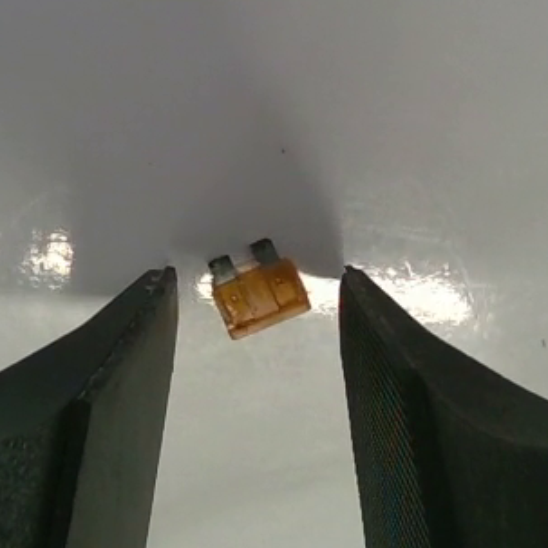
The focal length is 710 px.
Side to side, the width of the yellow fuse at pixel (259,293) is about 0.02m.
